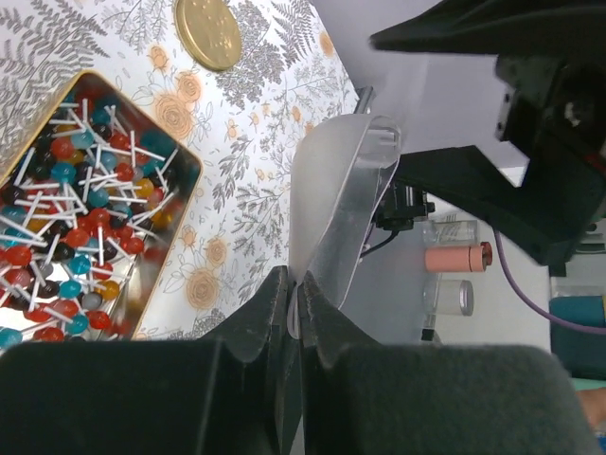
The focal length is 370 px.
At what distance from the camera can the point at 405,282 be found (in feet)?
2.68

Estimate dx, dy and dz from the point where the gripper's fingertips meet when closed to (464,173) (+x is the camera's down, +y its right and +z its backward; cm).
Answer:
(-5.5, 11.1, -9.1)

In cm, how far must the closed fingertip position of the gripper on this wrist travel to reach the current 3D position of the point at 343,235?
3.7

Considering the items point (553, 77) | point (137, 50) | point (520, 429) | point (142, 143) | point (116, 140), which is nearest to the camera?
point (520, 429)

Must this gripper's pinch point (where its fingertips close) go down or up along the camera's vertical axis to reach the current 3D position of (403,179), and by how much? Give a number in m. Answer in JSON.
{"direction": "up", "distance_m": 0.052}

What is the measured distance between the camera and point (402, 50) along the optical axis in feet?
0.62

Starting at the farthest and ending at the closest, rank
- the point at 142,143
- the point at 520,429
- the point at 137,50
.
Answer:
the point at 137,50 → the point at 142,143 → the point at 520,429

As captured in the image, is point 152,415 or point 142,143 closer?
point 152,415

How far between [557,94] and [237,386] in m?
0.22

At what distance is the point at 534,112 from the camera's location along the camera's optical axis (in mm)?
218

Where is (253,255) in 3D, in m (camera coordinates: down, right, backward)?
(0.029, -0.050, -0.436)

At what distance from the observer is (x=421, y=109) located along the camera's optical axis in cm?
74.1

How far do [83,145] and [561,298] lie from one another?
9.312 ft

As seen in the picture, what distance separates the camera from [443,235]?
3.193 feet

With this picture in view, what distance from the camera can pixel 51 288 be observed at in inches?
9.89

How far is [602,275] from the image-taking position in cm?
242.7

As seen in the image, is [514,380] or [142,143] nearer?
[514,380]

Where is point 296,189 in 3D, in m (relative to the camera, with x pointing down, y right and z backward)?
(-0.017, 0.001, -0.154)

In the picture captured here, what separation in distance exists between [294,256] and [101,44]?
0.938ft

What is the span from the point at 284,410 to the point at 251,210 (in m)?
0.25

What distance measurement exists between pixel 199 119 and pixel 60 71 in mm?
132

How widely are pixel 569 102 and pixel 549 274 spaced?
9.629ft

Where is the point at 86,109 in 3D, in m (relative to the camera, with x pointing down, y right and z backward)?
(-0.089, -0.153, -0.269)

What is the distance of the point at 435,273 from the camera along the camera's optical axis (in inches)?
38.64

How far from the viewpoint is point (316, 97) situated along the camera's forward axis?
1.894ft

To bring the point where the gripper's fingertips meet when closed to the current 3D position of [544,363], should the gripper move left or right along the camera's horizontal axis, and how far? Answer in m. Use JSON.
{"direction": "right", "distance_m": 0.023}

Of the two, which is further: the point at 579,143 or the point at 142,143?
the point at 142,143
